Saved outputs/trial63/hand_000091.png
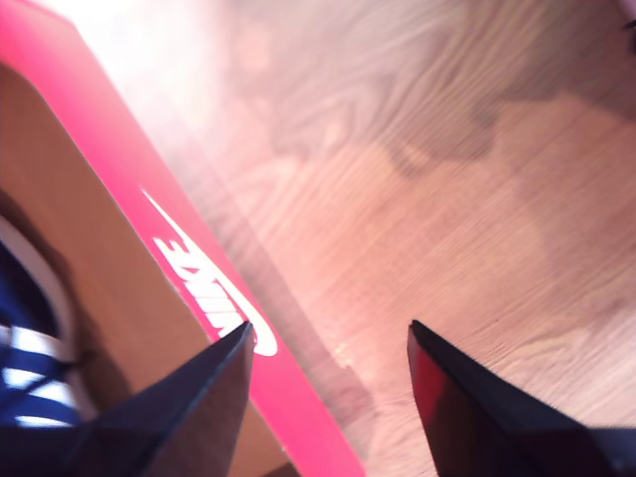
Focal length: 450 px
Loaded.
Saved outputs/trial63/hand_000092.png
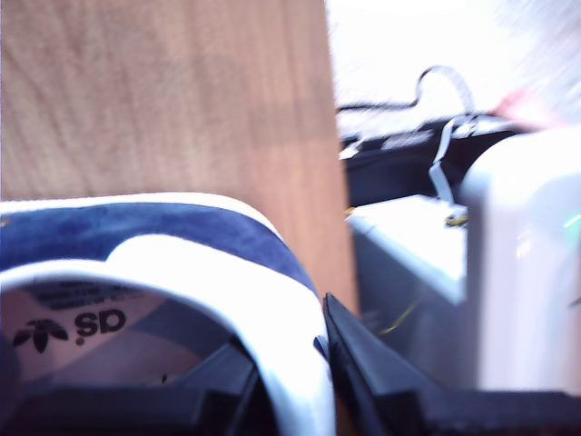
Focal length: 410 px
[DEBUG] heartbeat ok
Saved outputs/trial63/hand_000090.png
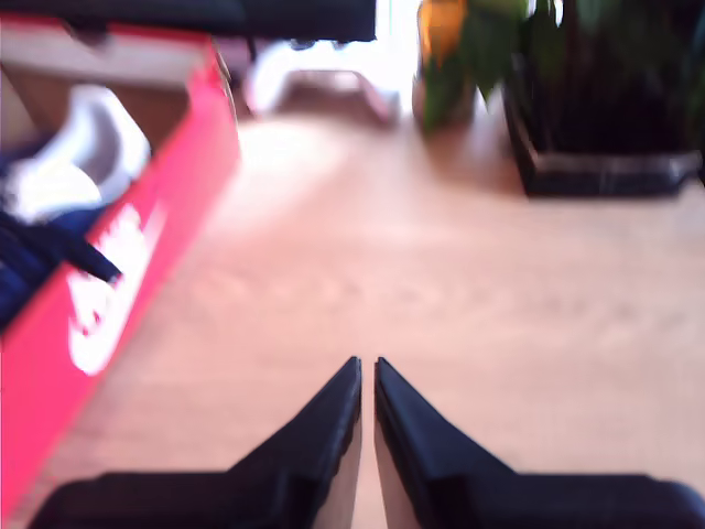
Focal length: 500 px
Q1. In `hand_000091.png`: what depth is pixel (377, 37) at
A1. 272 mm

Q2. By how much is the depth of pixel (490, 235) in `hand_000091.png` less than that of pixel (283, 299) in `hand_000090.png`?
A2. 59 mm

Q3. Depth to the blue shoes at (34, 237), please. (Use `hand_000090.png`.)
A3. 259 mm

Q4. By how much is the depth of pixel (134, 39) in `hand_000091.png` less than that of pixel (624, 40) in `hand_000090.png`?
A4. 51 mm

